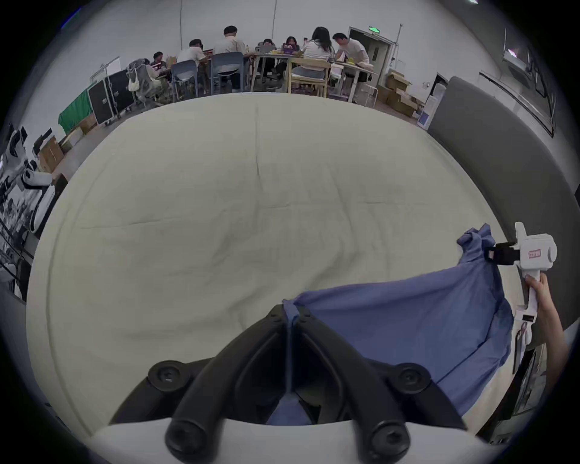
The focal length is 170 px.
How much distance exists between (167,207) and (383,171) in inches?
18.02

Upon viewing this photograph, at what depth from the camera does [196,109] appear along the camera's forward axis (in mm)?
507

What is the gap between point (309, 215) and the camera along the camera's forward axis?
0.845 ft

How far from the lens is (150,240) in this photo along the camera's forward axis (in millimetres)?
204

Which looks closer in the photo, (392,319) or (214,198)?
(392,319)

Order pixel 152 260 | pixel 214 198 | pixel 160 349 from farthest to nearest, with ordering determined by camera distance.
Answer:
pixel 214 198 → pixel 152 260 → pixel 160 349

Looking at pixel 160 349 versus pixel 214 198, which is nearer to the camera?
pixel 160 349

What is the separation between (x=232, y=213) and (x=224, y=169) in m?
0.113

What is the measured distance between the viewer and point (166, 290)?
173 millimetres

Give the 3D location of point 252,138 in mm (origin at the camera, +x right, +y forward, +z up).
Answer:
(-92, 371, 230)

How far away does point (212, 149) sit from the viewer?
33.7 centimetres

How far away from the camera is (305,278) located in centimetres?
20.4

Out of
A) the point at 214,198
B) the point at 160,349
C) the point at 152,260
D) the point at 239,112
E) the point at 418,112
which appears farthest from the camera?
the point at 418,112

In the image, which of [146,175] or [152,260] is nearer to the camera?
[152,260]

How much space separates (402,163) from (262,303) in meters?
0.506

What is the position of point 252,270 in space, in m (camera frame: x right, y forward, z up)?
(-0.045, 0.203, -0.046)

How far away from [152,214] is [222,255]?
6.23 inches

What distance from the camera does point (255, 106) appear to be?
519 millimetres

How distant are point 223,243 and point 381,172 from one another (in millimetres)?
368

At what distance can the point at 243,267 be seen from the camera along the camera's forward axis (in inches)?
8.01

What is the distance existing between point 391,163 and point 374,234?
0.890 feet

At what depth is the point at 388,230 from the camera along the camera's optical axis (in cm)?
26.1

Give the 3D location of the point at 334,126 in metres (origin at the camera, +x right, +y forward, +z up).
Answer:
(0.140, 0.469, 0.340)
